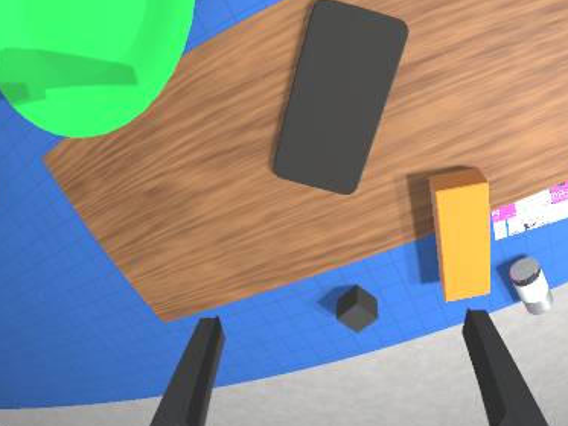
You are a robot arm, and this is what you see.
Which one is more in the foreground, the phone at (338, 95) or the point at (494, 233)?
the phone at (338, 95)
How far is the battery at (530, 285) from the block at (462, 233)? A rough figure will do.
4 in
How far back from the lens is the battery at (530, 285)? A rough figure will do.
13 in
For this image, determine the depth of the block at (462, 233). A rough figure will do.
13 in
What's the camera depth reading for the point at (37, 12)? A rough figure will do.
12 in
